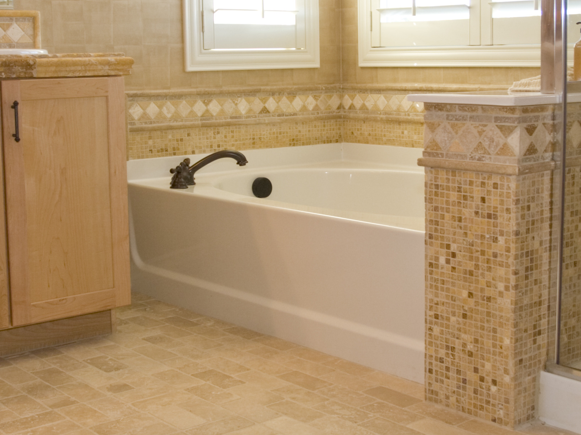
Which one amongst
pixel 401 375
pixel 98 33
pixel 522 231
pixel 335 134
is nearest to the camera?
pixel 522 231

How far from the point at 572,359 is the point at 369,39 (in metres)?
2.12

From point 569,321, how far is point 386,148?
73.8 inches

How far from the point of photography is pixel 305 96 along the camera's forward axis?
410cm

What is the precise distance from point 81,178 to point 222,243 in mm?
568

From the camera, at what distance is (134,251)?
3580mm

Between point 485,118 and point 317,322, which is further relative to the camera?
point 317,322

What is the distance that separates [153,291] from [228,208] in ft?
1.83

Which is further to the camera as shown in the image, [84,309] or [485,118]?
[84,309]

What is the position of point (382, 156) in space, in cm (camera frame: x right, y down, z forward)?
(39, -26, 404)

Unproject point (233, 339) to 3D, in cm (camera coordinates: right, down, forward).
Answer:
(-17, 37, 297)

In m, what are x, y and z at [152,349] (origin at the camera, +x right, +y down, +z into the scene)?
(-0.41, 0.39, 2.88)

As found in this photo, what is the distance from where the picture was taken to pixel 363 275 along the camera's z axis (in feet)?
8.75

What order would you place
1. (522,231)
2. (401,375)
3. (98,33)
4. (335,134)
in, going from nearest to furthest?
(522,231) < (401,375) < (98,33) < (335,134)

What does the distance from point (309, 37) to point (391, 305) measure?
70.7 inches

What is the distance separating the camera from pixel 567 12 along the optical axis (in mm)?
2133

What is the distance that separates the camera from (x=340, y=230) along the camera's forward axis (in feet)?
8.96

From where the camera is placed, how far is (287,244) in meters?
2.92

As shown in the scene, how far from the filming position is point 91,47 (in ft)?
11.4

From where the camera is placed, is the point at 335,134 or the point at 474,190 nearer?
the point at 474,190

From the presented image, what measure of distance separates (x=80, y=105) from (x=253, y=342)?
2.89 feet

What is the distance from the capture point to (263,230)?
9.84ft

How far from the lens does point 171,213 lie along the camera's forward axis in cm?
338
